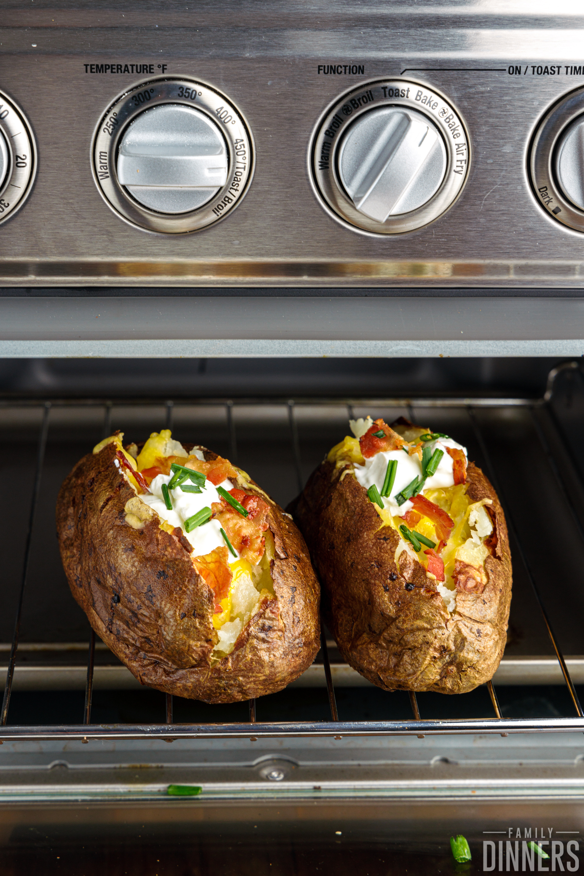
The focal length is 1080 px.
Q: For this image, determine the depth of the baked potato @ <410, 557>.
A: 422 mm.
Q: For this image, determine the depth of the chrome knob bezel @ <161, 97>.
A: 361 mm.
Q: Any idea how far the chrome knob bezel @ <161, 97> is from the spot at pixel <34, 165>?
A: 49 mm.
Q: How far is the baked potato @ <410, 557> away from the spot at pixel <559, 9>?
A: 203 mm.
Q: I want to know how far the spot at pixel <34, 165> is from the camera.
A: 368 mm.
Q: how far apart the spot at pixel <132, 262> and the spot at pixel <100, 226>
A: 18 mm.
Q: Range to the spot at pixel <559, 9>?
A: 358 mm.
